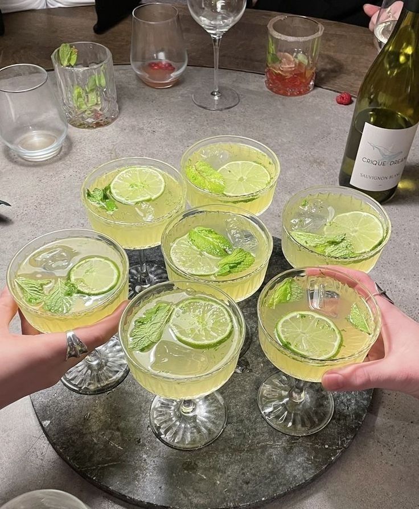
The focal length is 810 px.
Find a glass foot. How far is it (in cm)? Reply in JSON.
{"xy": [188, 421], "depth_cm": 71.3}
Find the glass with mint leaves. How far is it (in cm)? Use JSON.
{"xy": [184, 358], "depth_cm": 64.3}
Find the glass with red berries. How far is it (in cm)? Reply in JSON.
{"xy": [157, 45], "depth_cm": 105.0}
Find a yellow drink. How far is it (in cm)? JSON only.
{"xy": [327, 307], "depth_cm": 68.8}
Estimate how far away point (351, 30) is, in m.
1.182
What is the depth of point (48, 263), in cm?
71.2
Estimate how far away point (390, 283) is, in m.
0.833
